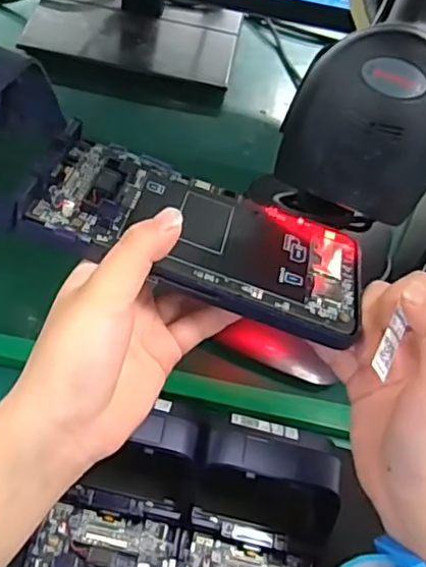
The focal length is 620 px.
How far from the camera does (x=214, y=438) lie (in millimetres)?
360

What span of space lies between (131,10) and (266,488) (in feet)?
1.55

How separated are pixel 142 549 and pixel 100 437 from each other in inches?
4.91

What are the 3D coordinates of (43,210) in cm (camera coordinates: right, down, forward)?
(-7.6, -3.3, 27.5)

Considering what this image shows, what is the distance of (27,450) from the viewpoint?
24.6cm

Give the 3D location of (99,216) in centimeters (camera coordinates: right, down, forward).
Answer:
(-5.2, -3.1, 28.2)

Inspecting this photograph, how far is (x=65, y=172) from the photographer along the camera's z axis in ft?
0.97

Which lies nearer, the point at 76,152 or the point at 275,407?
the point at 76,152

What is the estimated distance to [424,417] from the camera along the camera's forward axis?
0.25 meters

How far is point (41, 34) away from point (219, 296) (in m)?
0.45

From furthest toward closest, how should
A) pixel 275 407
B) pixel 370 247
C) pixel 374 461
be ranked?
pixel 370 247
pixel 275 407
pixel 374 461

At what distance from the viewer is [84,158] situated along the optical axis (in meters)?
0.31

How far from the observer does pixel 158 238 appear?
0.25 metres

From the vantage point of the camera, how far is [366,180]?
280 millimetres

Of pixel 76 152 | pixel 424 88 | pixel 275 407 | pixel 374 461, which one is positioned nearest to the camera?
pixel 424 88

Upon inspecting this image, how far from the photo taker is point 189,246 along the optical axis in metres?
0.29

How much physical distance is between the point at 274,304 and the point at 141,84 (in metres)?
0.43

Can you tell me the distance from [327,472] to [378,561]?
69mm

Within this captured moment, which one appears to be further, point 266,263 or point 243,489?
point 243,489

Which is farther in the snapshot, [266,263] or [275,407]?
[275,407]

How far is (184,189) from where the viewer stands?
0.32 meters

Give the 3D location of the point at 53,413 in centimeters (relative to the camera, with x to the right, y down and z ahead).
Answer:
(-6.3, 5.1, 24.3)

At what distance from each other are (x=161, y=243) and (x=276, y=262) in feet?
0.23
